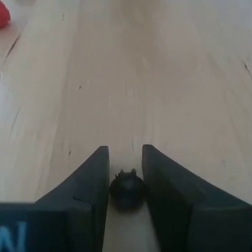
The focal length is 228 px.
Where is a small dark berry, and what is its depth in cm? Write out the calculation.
Position in the image: (127, 190)
Edges: (127, 172), (127, 211)
Apparent size = 211 − 172 = 39 px
Real size ≈ 1.5 cm
Distance from the camera = focal length × real size / apparent size = 228 × 1.5 / 39 = 8.8 cm
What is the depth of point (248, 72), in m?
0.128
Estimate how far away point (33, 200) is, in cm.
9.4
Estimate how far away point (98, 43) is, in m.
0.157
